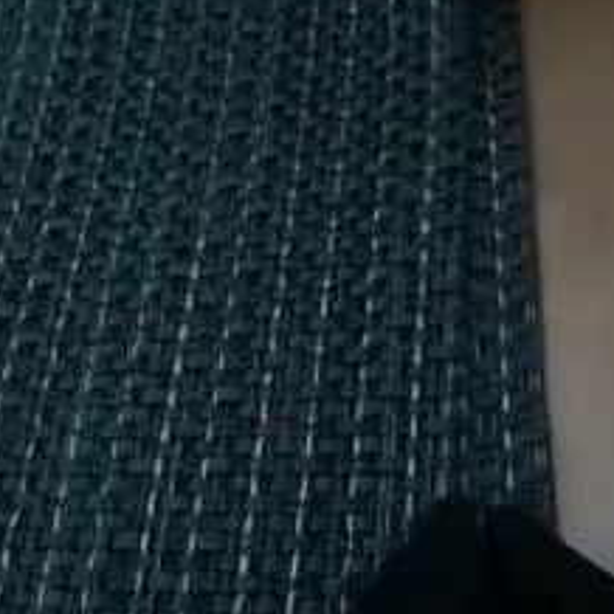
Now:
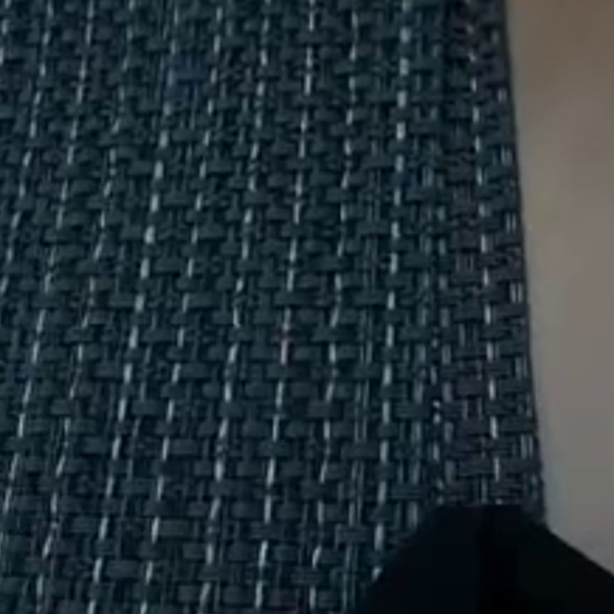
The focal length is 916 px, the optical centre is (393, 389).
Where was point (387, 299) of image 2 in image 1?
moved
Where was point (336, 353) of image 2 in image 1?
moved
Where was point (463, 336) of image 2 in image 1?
moved
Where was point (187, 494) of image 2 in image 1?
moved
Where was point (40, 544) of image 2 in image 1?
moved
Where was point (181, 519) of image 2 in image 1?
moved
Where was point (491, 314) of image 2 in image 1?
moved
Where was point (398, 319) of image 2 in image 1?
moved
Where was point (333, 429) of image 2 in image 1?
moved
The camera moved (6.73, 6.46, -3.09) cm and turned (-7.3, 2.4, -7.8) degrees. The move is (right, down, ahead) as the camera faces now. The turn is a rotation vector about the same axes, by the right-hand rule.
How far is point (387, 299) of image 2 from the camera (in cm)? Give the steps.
Same point in image 1: it moved, so can't triangulate
Estimated depth ≈ 11.7 cm
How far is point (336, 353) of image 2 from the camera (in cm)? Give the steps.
Same point in image 1: it moved, so can't triangulate
Estimated depth ≈ 11.6 cm
